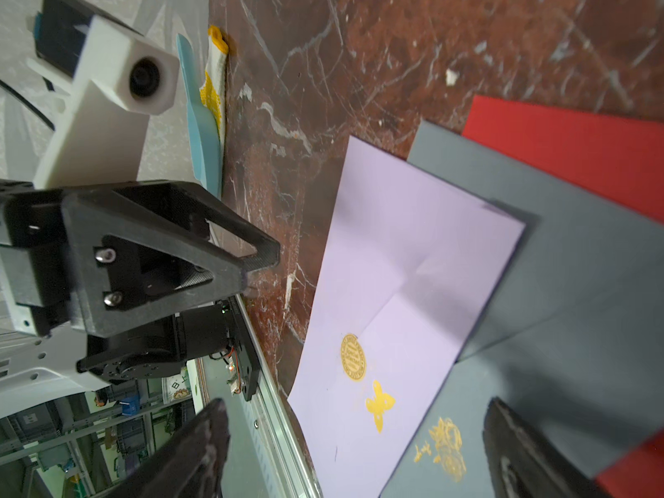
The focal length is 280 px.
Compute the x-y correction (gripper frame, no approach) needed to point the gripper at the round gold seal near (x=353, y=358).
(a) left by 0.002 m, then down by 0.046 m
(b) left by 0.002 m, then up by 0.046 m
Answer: (a)
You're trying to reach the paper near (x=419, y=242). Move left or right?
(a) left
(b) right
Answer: (b)
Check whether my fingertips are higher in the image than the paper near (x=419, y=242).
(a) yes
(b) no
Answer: (b)
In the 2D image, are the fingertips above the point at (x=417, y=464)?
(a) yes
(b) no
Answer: (a)
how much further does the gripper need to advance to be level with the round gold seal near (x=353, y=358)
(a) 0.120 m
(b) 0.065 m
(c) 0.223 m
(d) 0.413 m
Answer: (b)
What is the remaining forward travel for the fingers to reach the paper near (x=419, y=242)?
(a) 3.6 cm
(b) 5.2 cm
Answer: (b)
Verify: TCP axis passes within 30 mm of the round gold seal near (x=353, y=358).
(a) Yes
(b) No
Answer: (b)
